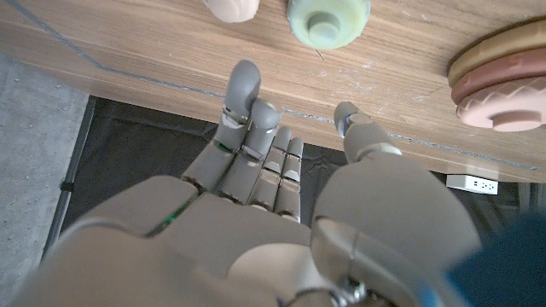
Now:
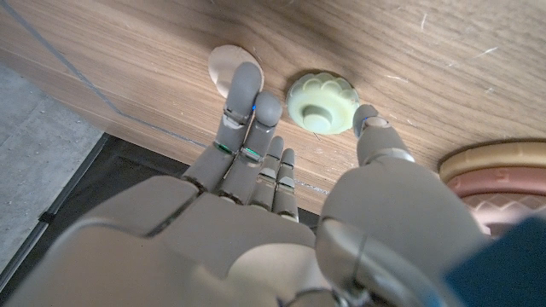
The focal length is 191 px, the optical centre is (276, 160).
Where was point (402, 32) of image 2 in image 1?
out of view
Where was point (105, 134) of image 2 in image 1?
[91, 97]
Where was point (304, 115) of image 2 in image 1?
[309, 27]
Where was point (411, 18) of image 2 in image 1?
out of view
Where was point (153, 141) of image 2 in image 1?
[144, 95]
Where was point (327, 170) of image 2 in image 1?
[331, 95]
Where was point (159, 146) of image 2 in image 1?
[151, 100]
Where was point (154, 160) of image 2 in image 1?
[151, 117]
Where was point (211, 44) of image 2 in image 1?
out of view
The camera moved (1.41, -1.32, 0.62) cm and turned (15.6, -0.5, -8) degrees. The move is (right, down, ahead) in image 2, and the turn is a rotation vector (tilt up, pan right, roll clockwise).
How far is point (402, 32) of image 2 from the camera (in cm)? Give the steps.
Match in image 1: out of view, so can't triangulate
Estimated depth ≈ 11.1 cm
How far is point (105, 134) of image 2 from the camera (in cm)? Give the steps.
Match in image 1: (91, 97)
Lens distortion: small
Corrected for the turn = (91, 97) rotated by (-15.6, 0.5, 8) degrees = (112, 128)
Shift in x = 112 - 105 = 7 px, too small to triangulate
Estimated depth ≈ 64.1 cm
